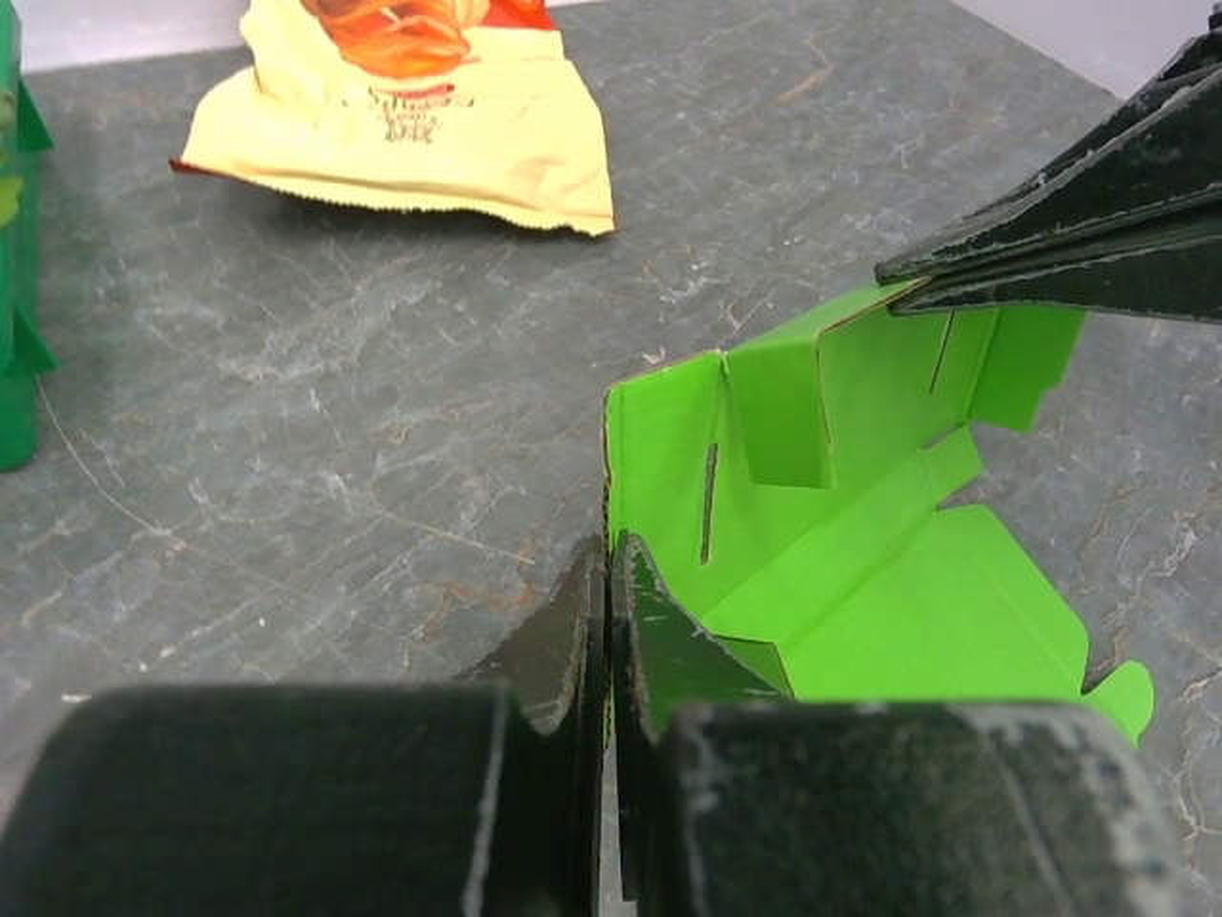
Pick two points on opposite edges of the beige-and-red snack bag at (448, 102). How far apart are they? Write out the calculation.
True size ~ 17.4 cm
Opposite edges: (235, 76), (601, 122)
Apparent size = sqrt((601 - 235)**2 + (122 - 76)**2) = 369 px
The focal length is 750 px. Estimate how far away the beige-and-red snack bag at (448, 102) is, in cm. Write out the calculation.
Distance = focal length * true size / apparent size = 750 * 17.4 / 369 = 35.4 cm
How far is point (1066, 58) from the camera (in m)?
0.621
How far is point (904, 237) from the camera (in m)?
0.421
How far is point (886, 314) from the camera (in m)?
0.189
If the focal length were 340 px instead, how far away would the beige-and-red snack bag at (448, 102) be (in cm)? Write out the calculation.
Distance = focal length * true size / apparent size = 340 * 17.4 / 369 = 16.0 cm
